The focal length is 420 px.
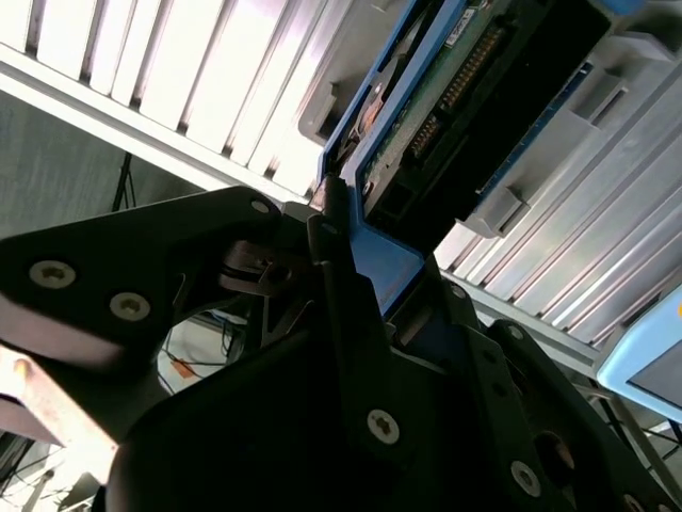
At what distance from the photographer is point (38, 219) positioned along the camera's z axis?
1.31 metres

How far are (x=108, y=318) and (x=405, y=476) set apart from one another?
0.179 feet

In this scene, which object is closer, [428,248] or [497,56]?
[497,56]

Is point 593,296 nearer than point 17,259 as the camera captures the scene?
No

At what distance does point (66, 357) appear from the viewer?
68 mm

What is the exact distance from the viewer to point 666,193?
14.68 inches

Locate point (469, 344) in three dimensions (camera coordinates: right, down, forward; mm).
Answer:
(30, 21, 99)

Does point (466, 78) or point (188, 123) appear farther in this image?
point (188, 123)

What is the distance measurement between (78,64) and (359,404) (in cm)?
36.7

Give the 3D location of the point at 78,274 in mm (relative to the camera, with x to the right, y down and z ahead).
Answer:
(-45, 4, 73)

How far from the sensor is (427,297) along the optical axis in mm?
131

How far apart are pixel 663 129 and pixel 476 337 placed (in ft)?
1.17

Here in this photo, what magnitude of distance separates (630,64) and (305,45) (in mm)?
241

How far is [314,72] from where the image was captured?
324 millimetres

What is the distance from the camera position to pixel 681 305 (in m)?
0.39

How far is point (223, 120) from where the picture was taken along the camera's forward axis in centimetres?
34.4

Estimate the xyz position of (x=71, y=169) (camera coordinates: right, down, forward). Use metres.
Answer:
(-0.782, -0.244, 1.221)

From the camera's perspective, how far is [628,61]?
1.007 ft

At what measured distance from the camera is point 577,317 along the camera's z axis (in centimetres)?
45.0

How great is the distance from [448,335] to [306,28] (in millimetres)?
278

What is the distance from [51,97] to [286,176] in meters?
0.20

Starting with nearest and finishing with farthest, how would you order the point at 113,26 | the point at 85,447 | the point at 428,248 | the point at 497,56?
the point at 85,447 → the point at 497,56 → the point at 428,248 → the point at 113,26

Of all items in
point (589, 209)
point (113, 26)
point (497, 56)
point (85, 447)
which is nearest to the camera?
point (85, 447)
